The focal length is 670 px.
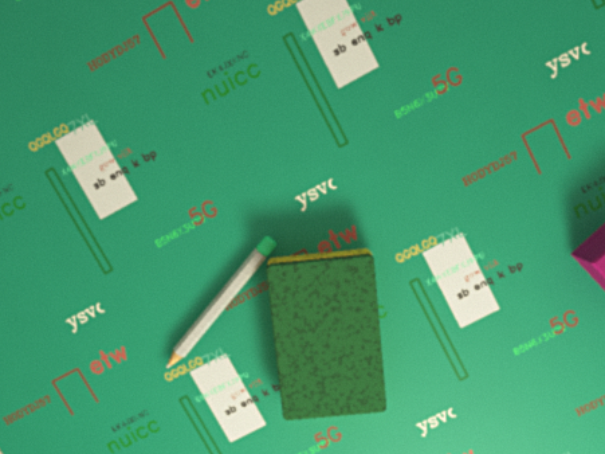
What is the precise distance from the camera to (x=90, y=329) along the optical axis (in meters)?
0.415

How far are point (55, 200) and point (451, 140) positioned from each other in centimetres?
24.1

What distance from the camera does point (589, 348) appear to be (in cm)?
41.4

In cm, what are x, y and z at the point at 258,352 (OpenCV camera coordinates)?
(-2.8, 7.9, 41.6)

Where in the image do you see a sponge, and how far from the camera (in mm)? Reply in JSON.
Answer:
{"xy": [326, 333], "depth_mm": 389}

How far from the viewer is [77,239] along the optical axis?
408mm

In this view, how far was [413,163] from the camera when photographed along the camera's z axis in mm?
400

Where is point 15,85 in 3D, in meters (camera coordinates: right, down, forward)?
(-0.170, -0.084, 0.396)

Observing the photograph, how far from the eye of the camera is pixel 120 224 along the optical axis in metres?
0.406

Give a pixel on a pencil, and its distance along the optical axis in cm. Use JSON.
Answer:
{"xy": [223, 300], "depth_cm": 40.4}

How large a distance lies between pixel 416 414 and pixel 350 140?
0.177m

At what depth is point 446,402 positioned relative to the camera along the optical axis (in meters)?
0.419

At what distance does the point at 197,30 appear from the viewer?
39.1cm

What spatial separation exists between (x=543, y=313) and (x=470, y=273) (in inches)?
2.06

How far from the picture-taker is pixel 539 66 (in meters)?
0.392
